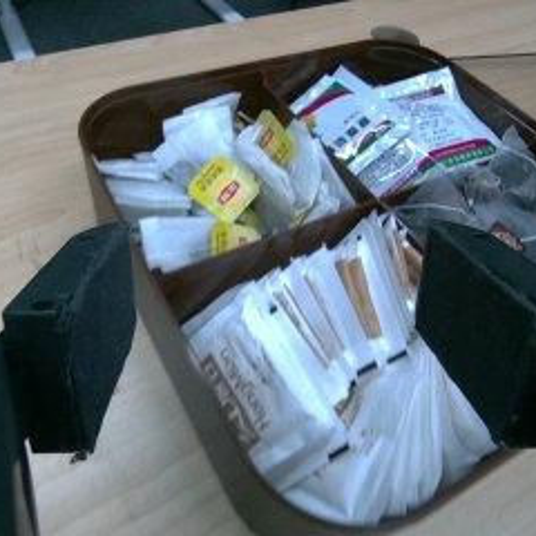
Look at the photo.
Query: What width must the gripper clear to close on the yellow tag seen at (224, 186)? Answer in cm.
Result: 3.0 cm
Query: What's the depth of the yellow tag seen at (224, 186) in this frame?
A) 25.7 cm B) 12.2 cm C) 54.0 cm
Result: A
